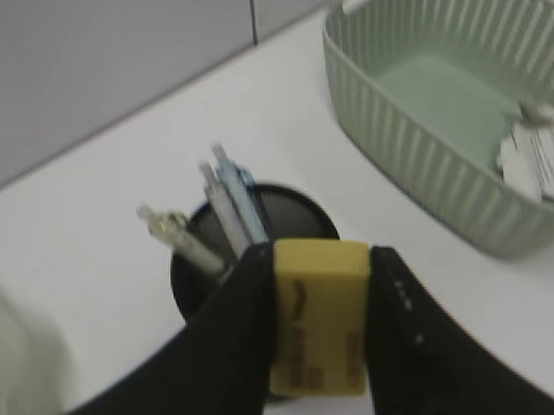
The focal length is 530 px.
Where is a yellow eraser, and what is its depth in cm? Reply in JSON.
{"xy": [321, 275], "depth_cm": 10.4}
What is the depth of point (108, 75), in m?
0.39
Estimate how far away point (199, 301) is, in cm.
25.3
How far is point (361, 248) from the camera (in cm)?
11.2
